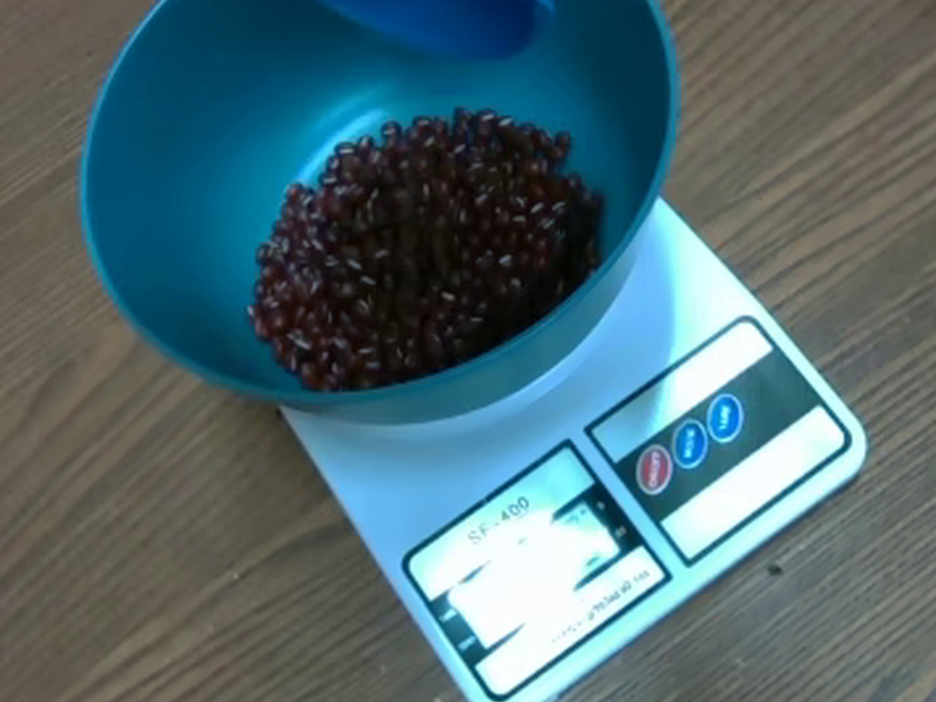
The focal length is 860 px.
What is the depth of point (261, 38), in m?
0.275
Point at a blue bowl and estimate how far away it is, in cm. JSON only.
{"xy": [172, 172], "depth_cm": 26.4}
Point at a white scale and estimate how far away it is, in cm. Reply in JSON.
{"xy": [613, 516], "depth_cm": 27.2}
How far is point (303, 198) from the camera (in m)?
0.291
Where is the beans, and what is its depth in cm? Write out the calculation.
Location: (419, 240)
Opposite edges: (253, 327), (566, 171)
Size in the image = √((566 − 253)² + (327 − 171)²) = 350 px
Physical size ≈ 11.4 cm
Distance from the camera = focal length × physical size / size in the image = 860 × 11.4 / 350 = 28.0 cm
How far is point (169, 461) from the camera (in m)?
0.319
